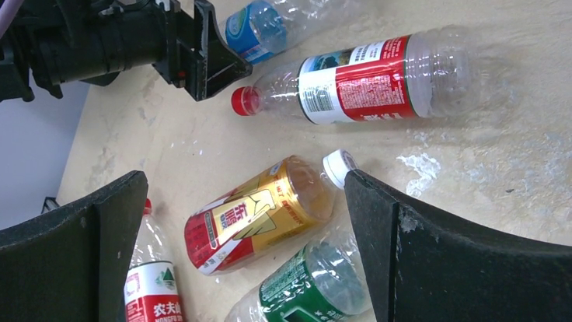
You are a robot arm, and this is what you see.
Q1. Looking at the picture, what's the actual width of the red-and-white label @ (353, 88)?
a: 57 mm b: 28 mm
A1. a

Q2. Work out how far the green label @ (294, 302) is from the camera's viewpoint.
a: 942 mm b: 1839 mm c: 483 mm d: 247 mm
A2. d

Q3. Let me check the distance from the red-and-white label @ (353, 88) to the green label @ (294, 302).
a: 99 mm b: 167 mm
A3. b

Q4. How much does the red-and-white label @ (353, 88) measure along its longest side?
a: 134 mm b: 213 mm c: 84 mm
A4. c

